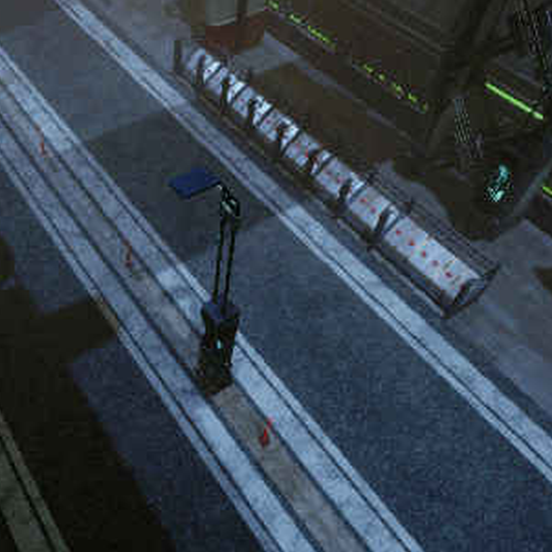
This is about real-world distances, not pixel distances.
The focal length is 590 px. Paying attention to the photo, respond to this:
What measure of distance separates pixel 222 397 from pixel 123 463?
7.59ft

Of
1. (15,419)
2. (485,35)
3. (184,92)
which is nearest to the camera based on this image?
(15,419)

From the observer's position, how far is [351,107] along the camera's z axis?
18022 mm

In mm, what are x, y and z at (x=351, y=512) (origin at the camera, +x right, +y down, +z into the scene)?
(1225, 4135, 10583)

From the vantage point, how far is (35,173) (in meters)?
14.7

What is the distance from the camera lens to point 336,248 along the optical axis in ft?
47.4

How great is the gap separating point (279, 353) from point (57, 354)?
15.1 ft

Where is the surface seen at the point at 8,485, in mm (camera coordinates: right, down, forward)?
(-4797, 3769, 9741)

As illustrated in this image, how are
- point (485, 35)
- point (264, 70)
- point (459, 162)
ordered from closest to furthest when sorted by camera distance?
point (485, 35), point (459, 162), point (264, 70)

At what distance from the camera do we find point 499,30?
57.6 ft

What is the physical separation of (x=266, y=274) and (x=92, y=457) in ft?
18.6

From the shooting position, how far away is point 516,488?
11.4 meters

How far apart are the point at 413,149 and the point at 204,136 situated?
5.45 meters

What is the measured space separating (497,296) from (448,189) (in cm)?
339

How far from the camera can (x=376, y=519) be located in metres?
10.6

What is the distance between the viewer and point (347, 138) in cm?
1709

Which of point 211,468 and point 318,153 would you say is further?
point 318,153

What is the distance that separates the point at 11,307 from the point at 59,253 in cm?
178

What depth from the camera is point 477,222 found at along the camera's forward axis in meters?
14.8

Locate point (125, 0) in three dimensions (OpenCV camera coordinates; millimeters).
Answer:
(-5461, -9870, 20648)

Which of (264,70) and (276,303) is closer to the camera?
(276,303)

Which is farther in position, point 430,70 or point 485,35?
point 430,70

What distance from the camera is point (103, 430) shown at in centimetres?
1069
